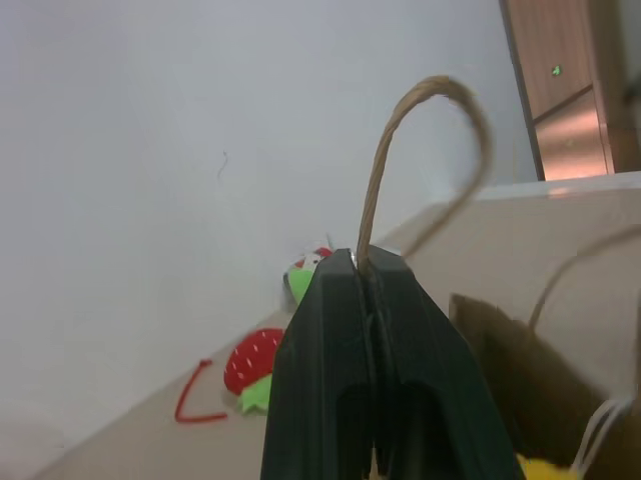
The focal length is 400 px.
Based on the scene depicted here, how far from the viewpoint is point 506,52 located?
3.484ft

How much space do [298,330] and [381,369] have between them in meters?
0.016

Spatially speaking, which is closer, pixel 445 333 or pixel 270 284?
pixel 445 333

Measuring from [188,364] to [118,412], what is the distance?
0.100 meters

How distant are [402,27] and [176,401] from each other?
2.670 feet

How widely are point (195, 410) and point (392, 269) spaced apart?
45.6 cm

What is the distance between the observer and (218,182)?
593 mm

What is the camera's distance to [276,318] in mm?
607

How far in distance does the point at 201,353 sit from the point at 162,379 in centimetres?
6.0

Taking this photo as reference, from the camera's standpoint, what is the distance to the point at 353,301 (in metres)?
0.073

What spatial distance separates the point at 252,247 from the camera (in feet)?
2.020

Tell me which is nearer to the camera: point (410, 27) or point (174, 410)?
point (174, 410)

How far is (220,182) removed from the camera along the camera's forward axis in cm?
59.5

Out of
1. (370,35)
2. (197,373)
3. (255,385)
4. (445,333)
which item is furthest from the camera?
(370,35)

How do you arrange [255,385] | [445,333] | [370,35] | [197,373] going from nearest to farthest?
[445,333] < [255,385] < [197,373] < [370,35]

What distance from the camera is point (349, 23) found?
0.774m

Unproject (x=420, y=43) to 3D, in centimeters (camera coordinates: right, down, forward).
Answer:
(21.3, -43.1, 85.6)

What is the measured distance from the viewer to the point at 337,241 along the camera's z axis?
0.710m

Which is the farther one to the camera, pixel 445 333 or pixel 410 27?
pixel 410 27

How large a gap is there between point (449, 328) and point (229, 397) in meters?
0.444

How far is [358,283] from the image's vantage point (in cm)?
7.8

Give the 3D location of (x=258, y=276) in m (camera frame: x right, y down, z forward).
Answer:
(-0.096, 0.053, 0.618)

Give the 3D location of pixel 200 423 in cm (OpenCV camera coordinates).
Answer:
(-13.1, 19.8, 43.2)
